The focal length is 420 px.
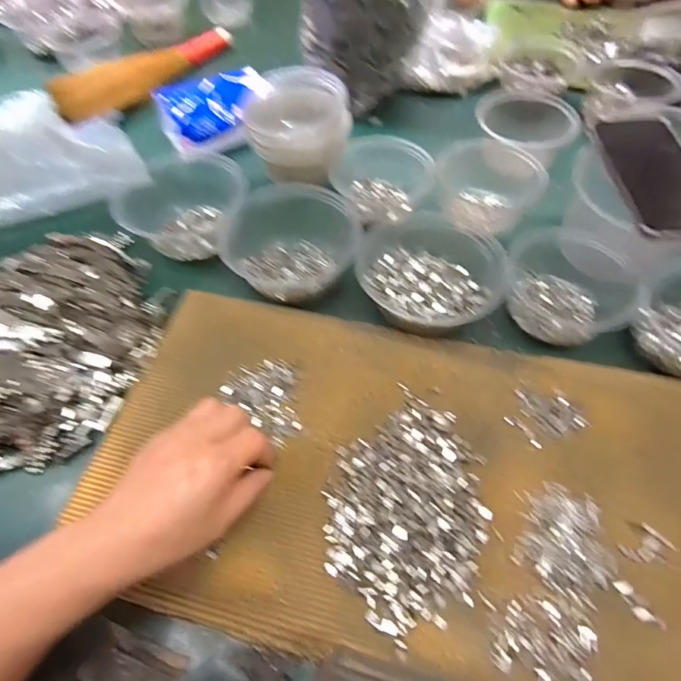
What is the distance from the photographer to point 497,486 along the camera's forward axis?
32.6cm

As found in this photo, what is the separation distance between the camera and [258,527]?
0.315 m

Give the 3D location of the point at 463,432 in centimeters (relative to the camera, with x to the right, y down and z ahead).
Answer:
(10.2, 7.6, 35.1)

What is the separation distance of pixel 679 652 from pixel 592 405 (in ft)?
0.552

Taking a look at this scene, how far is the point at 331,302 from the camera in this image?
43.1 cm

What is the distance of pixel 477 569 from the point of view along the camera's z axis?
11.65 inches

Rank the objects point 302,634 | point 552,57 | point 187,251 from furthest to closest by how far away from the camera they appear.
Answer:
point 552,57, point 187,251, point 302,634

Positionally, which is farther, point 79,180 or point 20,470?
point 79,180

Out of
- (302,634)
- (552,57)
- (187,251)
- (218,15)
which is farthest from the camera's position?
(218,15)

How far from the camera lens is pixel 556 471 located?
1.090 feet

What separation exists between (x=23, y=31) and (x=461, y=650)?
988 mm

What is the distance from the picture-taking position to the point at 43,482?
0.348 meters

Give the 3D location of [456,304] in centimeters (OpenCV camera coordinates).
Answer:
(10.7, -3.3, 39.2)

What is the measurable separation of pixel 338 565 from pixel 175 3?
86.6 cm

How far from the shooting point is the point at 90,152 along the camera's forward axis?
0.548 meters

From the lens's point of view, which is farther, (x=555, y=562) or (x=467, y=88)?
(x=467, y=88)

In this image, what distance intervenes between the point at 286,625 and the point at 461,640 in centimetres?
11.5

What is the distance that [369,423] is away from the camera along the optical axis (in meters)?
0.357

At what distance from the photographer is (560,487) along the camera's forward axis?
32.5 cm

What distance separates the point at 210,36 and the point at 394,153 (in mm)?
436

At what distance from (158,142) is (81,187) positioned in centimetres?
20.4

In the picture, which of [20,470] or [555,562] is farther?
[20,470]

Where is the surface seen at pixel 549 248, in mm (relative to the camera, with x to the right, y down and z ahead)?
(234, -104, 476)
